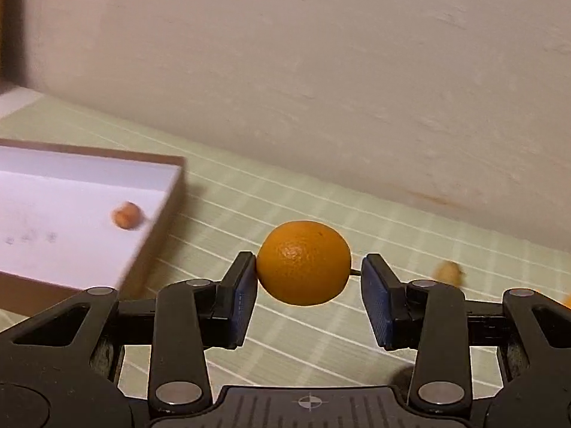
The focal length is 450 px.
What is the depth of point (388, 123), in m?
0.49
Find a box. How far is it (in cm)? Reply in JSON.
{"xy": [33, 235], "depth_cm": 36.9}
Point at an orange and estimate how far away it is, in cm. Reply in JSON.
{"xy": [302, 260], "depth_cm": 13.3}
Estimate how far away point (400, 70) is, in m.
0.47
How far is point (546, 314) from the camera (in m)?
0.08
